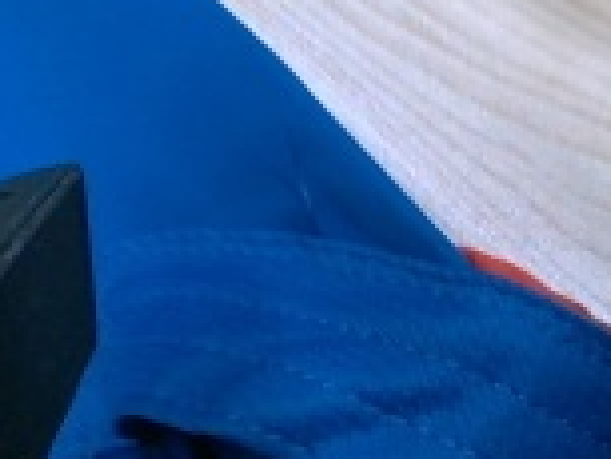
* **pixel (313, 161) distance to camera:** 16.1 cm
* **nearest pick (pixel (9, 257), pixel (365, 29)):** Pixel (9, 257)
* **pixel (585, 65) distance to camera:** 16.9 cm
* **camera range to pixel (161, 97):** 16.8 cm
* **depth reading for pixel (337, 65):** 17.1 cm
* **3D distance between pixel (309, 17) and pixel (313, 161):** 3.4 cm
